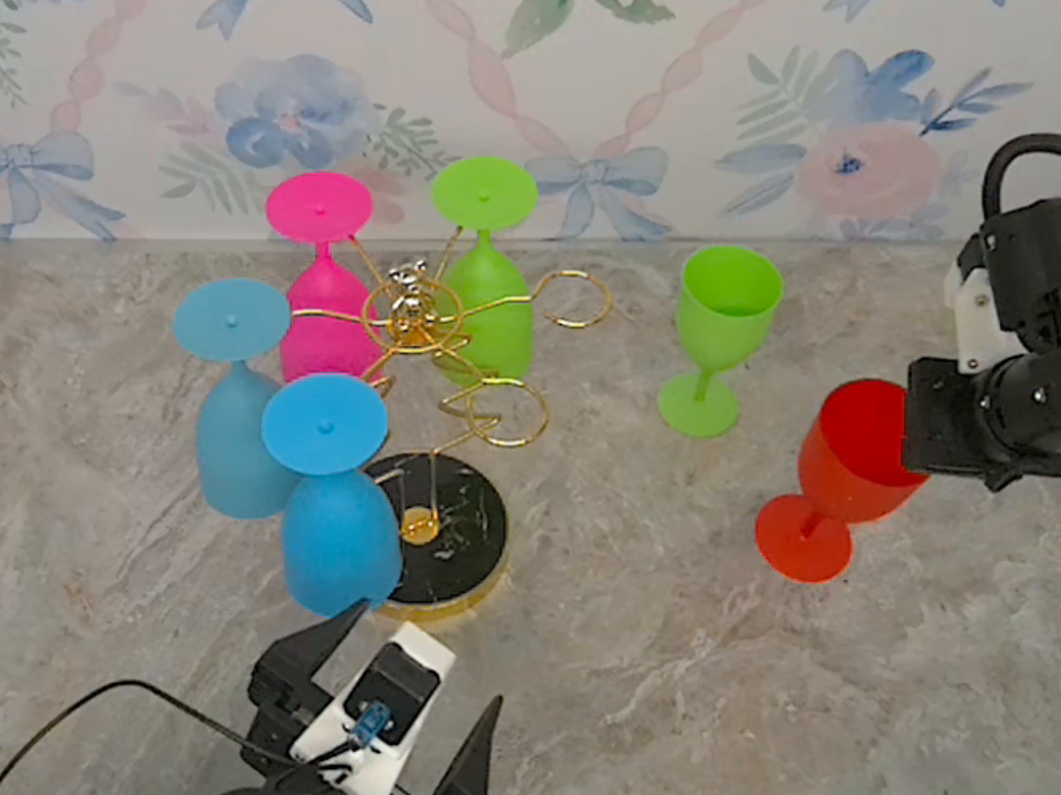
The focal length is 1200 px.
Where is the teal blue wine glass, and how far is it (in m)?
(236, 322), 0.773 m
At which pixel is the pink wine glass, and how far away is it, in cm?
(334, 326), 77.2 cm
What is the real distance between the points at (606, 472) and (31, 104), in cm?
64.1
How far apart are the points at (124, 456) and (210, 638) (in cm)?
20.0
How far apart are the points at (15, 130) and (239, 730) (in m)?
0.619
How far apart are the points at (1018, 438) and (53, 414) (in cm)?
80.8
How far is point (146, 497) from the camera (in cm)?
104.8
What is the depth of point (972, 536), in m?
1.031
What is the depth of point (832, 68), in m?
1.108
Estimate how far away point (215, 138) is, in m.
1.166
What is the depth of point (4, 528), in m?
1.028
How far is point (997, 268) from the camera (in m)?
0.639
